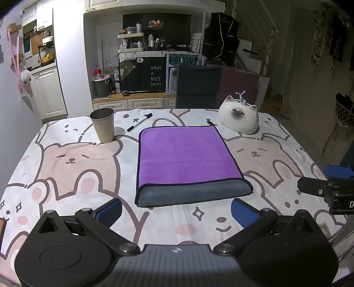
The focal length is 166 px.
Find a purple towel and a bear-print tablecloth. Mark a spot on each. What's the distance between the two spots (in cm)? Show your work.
Purple towel: at (185, 159), depth: about 48.7 cm
Bear-print tablecloth: at (73, 168), depth: about 43.2 cm
Offset across the image: about 34.2 cm
Depth offset = 48.7 - 43.2 = 5.5 cm
Distance = sqrt(offset across the image^2 + depth offset^2) = sqrt(34.2^2 + 5.5^2) = 34.6 cm
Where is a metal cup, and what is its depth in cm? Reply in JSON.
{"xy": [103, 125], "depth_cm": 46.7}
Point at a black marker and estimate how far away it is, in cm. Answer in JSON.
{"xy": [139, 122], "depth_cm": 62.3}
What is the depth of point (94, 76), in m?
1.828
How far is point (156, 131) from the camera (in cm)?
57.5
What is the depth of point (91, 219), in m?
0.080
